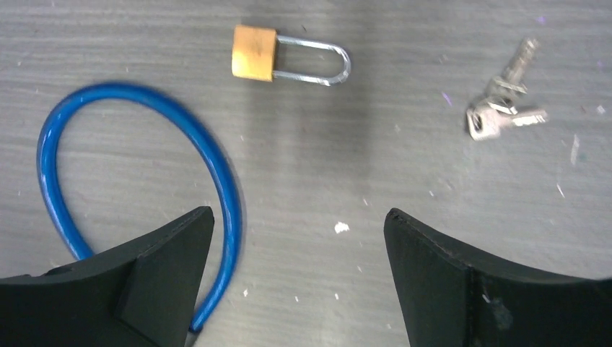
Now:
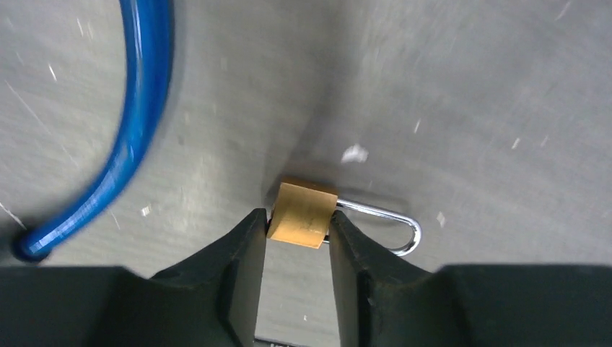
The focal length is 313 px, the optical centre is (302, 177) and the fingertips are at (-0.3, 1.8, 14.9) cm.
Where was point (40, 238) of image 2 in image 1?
[196, 319]
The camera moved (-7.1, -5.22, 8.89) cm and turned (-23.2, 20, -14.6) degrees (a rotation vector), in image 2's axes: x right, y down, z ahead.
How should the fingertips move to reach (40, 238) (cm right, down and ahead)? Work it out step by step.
Same point in image 1: (196, 319)
Lens distortion: small
Corrected for the turn = (196, 319) rotated by (23.2, -20, 14.6) degrees = (45, 149)
Shift in y = 149 - 238 = -89 px
Pixels from centre = 149 - 177 = -28 px
Depth = (focal length * move down - pixels from centre * move ahead) / shift = (313 * (-5.22) - (-28) * 8.89) / (-89) = (-1633.86 - (-248.92)) / (-89) = -1384.94 / (-89) = 15.6 cm
Right of the camera ≈ -13.3 cm
Down from the camera ≈ 3.0 cm
From the fingertips = (right, down, depth) - fingertips = (-13.3, 3.0, 15.6) - (-0.3, 1.8, 14.9) = (-13.0, 1.2, 0.7) cm
Between the fingers? no
